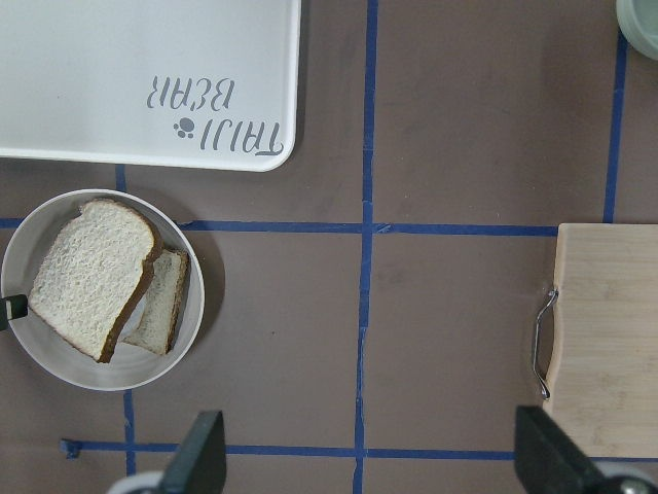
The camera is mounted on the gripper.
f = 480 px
To fit around the bread seen at 95,275, the fingers should spread 101mm.
In this image, the depth of the bread seen at 95,275 is roughly 447mm.
